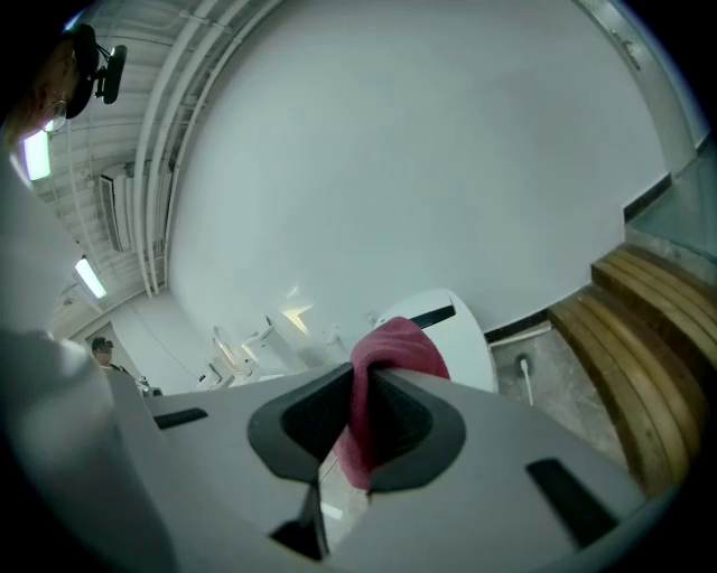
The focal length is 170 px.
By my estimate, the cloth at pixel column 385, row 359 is 102 millimetres from the camera.
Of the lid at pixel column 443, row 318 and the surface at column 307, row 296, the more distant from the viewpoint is the surface at column 307, row 296.
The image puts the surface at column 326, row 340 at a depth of 1102 millimetres.
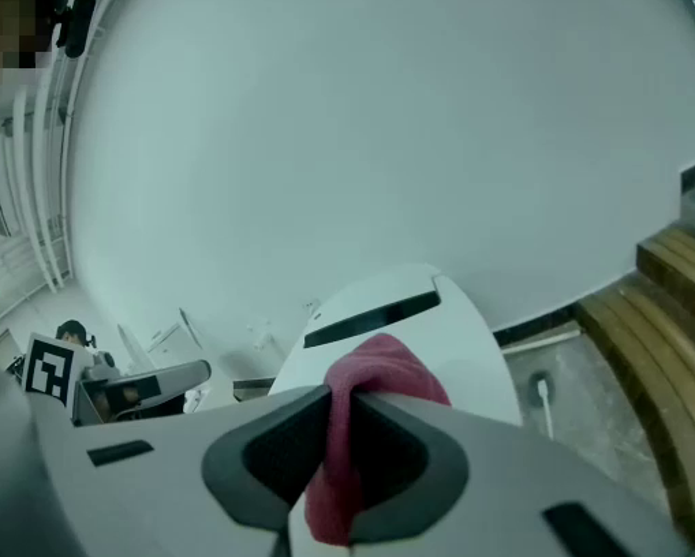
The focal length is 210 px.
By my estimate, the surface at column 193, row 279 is 895 millimetres from the camera.
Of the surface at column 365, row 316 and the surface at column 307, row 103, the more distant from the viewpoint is the surface at column 307, row 103.
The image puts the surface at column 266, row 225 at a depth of 675 millimetres.
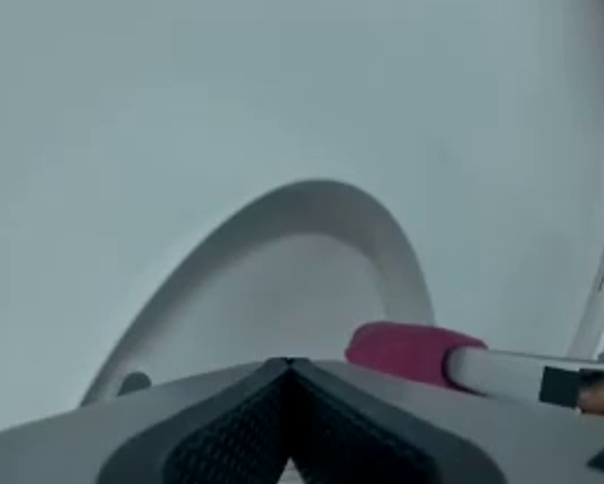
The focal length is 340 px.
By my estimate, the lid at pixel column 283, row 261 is 266 millimetres from the camera.
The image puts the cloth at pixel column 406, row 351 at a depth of 217 millimetres.
